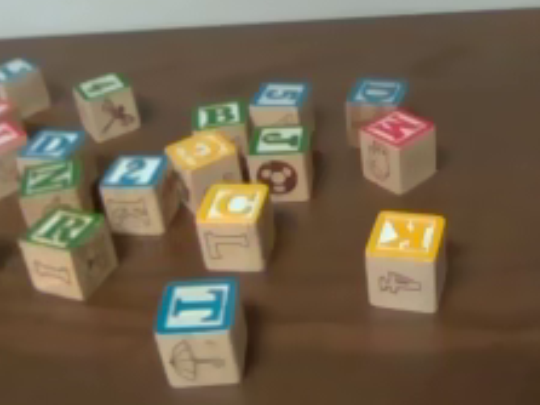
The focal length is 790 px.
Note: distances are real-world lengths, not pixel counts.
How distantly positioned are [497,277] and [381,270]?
0.058 m

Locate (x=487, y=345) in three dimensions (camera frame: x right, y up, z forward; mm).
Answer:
(89, -58, 321)

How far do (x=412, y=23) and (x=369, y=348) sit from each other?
1.086ft

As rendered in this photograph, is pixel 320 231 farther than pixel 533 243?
Yes

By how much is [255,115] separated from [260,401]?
0.600 feet

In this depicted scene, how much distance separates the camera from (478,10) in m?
0.588

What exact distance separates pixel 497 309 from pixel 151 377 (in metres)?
0.148

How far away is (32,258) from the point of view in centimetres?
37.8

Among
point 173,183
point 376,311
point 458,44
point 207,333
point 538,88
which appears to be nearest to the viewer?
point 207,333

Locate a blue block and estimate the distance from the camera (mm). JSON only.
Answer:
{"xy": [199, 318], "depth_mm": 314}

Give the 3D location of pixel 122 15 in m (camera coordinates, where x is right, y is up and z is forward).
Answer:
(-0.119, 0.152, 0.638)

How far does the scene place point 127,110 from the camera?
49.8 centimetres

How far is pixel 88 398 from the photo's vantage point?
331mm

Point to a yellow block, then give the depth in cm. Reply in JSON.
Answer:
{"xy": [405, 260], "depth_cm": 32.8}

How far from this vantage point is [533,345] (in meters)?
0.317

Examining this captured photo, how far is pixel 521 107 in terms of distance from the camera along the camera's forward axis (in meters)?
0.467

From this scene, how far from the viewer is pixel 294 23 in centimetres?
61.6

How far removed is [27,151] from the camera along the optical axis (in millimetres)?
438

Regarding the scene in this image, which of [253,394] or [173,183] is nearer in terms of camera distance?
[253,394]
